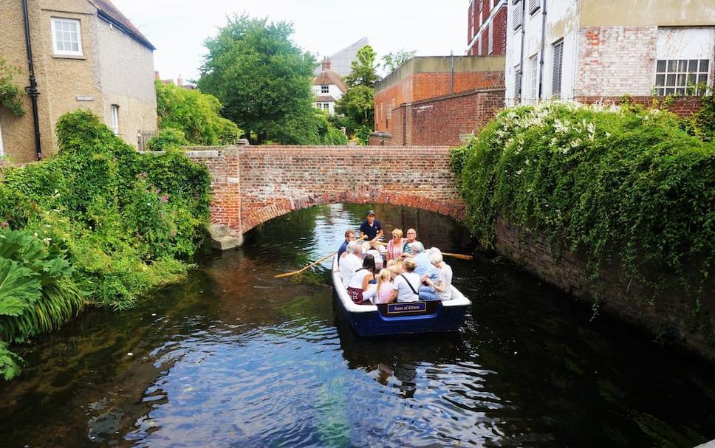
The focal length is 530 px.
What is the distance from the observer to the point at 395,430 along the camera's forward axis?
21.2ft

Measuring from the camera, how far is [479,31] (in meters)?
30.1

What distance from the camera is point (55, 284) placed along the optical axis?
9.53 m

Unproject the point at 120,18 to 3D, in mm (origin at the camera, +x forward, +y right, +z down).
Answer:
(20328, -9028, -7835)

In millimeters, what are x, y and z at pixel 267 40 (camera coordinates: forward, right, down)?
(28938, -4857, -9914)

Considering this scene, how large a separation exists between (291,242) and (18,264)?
904cm

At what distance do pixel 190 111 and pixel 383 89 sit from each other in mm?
18038

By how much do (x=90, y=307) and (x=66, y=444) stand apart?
15.9 ft

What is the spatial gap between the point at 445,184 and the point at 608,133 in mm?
6209

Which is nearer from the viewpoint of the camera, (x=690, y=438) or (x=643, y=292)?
(x=690, y=438)

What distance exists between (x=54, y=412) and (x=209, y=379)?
6.45 ft

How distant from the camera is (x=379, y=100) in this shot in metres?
40.7

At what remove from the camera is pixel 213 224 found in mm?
15242

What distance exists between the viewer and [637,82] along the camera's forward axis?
13.9 m

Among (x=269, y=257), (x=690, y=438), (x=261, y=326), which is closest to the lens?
(x=690, y=438)

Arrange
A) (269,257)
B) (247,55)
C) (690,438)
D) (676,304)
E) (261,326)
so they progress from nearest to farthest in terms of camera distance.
1. (690,438)
2. (676,304)
3. (261,326)
4. (269,257)
5. (247,55)

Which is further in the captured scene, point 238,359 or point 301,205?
point 301,205

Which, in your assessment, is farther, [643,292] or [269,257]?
[269,257]

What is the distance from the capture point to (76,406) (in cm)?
698

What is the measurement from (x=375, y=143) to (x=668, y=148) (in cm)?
3168

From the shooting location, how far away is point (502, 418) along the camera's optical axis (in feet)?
22.0

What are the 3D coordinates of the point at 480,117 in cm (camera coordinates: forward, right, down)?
(1716, 395, -341)

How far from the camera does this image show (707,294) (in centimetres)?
725
